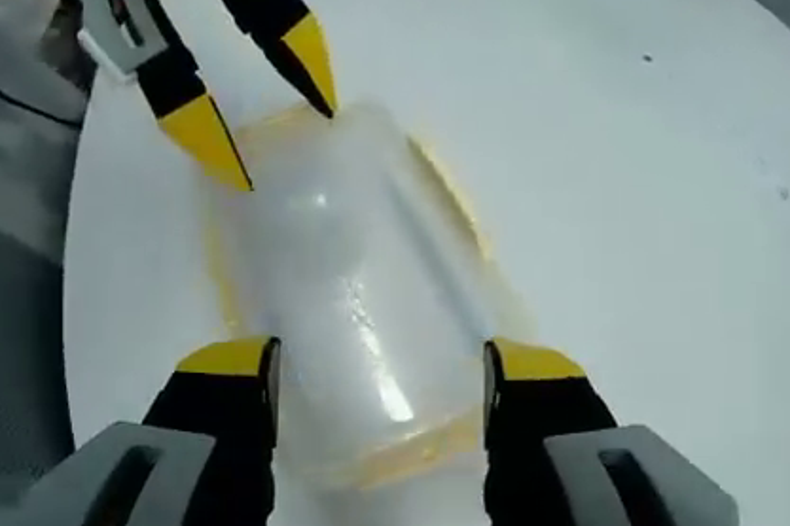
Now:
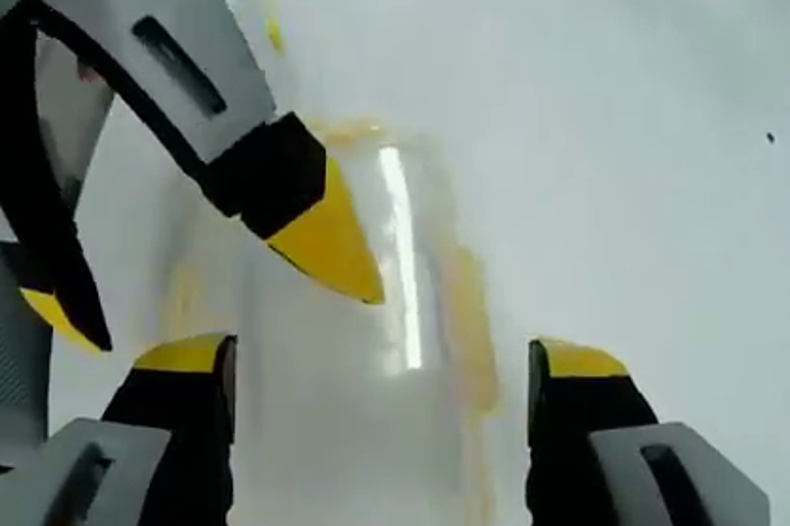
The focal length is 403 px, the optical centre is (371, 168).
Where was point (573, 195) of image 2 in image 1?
[510, 148]
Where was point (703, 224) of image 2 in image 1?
[625, 140]
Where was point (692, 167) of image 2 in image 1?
[600, 102]
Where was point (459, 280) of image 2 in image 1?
[444, 235]
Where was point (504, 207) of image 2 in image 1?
[459, 171]
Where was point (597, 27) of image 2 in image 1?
[489, 20]
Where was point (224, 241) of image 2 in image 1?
[230, 266]
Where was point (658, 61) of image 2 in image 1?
[547, 33]
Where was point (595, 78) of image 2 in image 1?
[499, 59]
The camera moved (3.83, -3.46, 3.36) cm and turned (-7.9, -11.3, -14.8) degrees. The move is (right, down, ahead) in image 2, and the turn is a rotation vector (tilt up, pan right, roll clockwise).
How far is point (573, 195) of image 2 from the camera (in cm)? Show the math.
Match in image 1: (510, 148)
Lens distortion: too large to triangulate
Depth by eye ≈ 22.2 cm
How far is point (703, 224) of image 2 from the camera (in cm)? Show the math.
Match in image 1: (625, 140)
Lens distortion: too large to triangulate
Depth by eye ≈ 19.8 cm
